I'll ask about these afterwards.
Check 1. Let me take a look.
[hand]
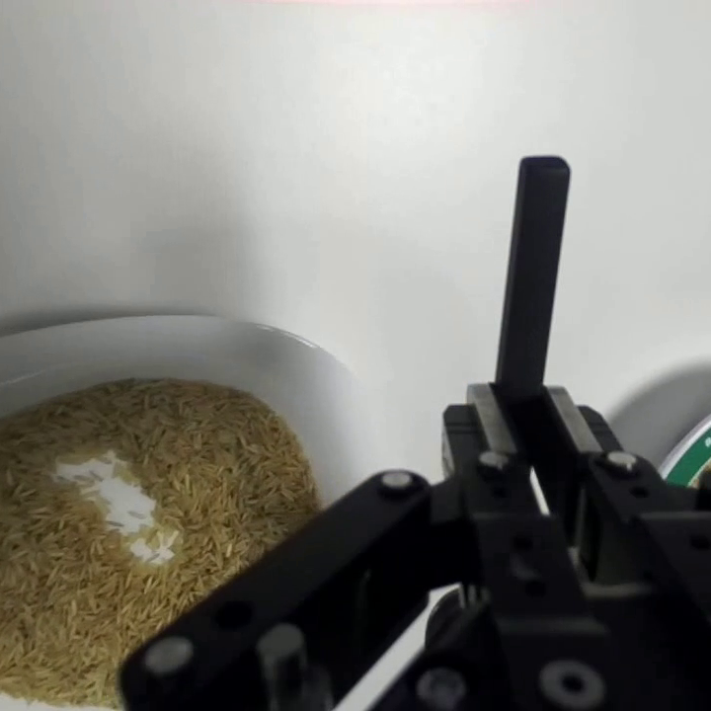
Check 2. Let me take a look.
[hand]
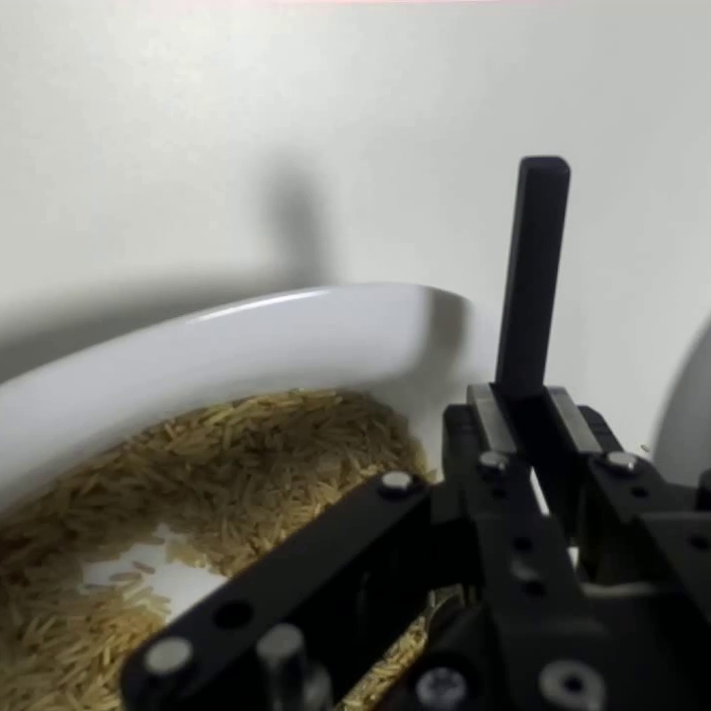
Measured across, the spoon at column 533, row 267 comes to 1.1 cm.
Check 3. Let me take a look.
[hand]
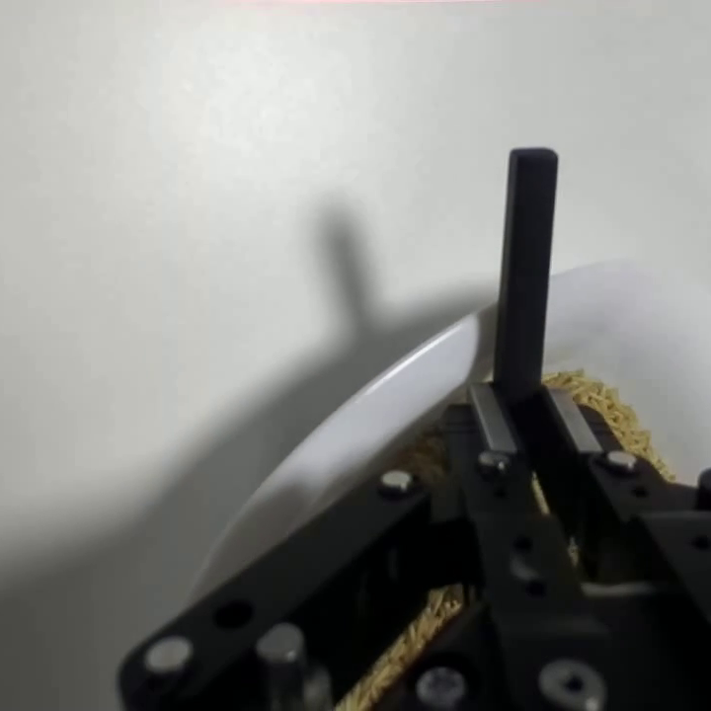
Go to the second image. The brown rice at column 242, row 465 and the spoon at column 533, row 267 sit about 9.1 cm from each other.
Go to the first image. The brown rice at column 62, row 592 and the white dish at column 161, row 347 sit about 10.9 cm from each other.
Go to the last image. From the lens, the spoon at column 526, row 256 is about 15.5 cm away.
